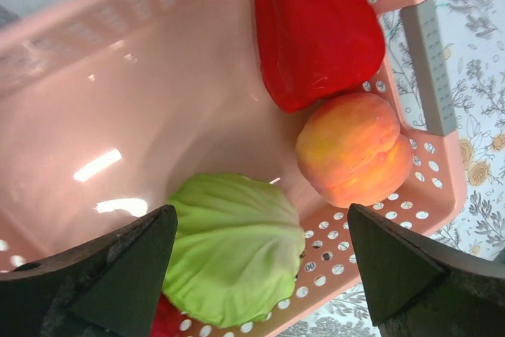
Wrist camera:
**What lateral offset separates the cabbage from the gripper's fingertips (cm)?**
Left by 1.2 centimetres.

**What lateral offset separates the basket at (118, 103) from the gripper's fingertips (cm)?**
Left by 9.6 centimetres.

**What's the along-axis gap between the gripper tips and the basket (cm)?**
Approx. 8.3 centimetres.

